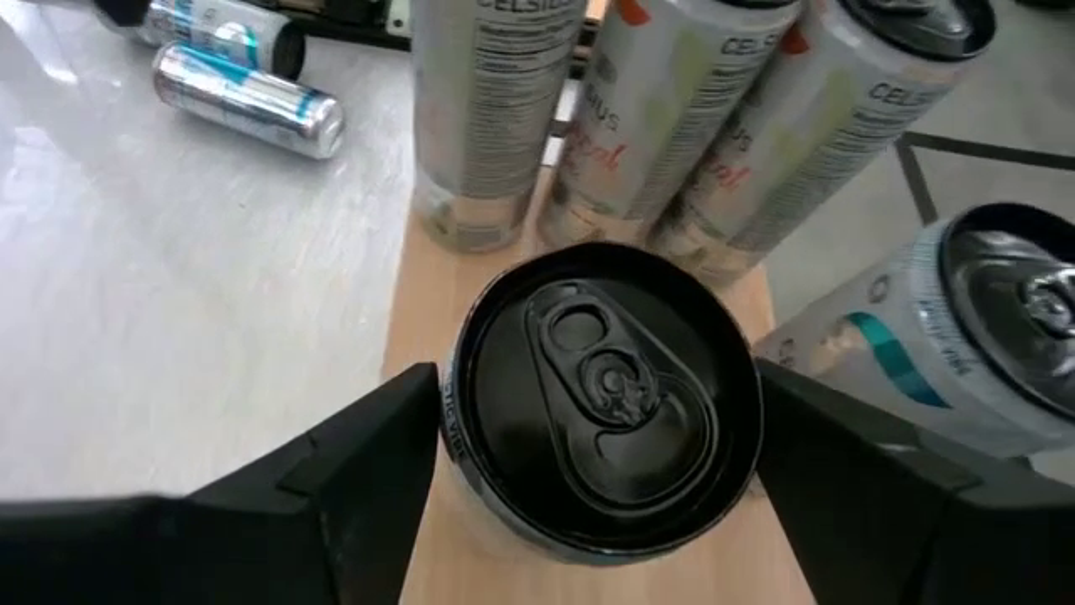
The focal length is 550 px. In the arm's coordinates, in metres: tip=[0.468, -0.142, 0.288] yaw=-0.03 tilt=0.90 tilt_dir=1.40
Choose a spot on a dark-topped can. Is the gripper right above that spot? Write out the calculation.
Dark-topped can: at (600, 395)
Where the gripper would land: (585, 392)
Offset right in the picture ≈ 0.000 m
Offset up in the picture ≈ -0.004 m
Picture right, in the arm's axes = (cos(yaw), sin(yaw)) = (cos(-0.03), sin(-0.03)) = (1.000, -0.030)
Picture up, in the arm's axes = (-sin(yaw), cos(yaw)) = (0.030, 1.000)
Move = offset right × picture right + offset up × picture up = 0.000 × (1.000, -0.030) + (-0.004) × (0.030, 1.000) = (0.000, -0.004) m
New position = tip + move = (0.468, -0.142) + (0.000, -0.004) = (0.468, -0.146) m
Distance to move = √(0.000² + (-0.004)²) = 0.004 m
Lined up (within 0.02 m)? 0.004 < 0.02, so yes
